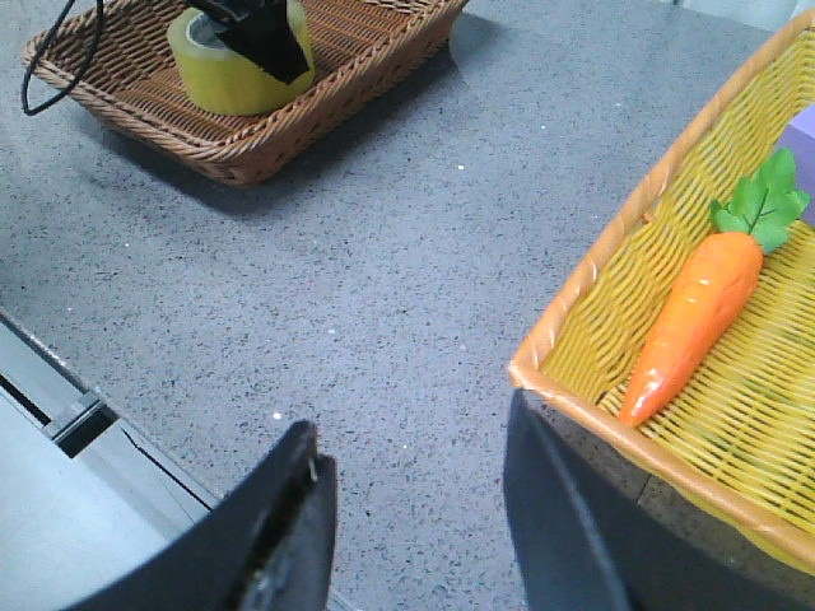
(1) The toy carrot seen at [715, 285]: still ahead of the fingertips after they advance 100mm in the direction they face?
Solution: yes
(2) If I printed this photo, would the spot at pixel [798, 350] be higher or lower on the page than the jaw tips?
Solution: higher
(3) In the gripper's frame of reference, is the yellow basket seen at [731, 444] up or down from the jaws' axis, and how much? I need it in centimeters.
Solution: down 11.4cm
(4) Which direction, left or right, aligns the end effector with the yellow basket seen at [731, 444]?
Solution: right
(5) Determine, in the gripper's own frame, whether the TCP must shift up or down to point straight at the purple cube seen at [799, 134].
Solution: up
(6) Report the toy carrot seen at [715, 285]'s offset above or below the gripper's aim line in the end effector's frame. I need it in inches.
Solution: down 1.8in
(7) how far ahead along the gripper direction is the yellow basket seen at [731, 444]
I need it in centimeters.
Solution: approximately 17.4cm
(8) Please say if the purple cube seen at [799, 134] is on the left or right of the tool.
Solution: right
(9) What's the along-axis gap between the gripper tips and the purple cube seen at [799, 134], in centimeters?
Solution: approximately 29.2cm
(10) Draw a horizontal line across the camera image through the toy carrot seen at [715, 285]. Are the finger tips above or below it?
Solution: below
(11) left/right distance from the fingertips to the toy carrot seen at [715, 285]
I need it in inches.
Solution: right 6.5in
